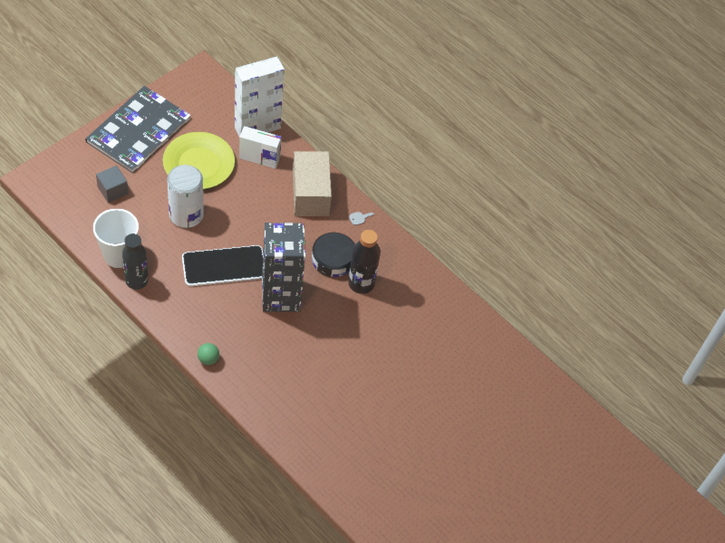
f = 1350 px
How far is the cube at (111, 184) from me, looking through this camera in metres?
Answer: 2.58 m
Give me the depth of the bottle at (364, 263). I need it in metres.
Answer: 2.46 m
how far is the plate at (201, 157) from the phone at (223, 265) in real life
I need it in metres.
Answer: 0.26 m
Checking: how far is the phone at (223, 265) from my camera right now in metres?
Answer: 2.55 m
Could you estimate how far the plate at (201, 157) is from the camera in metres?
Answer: 2.68 m
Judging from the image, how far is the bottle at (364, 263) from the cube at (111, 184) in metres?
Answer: 0.52 m
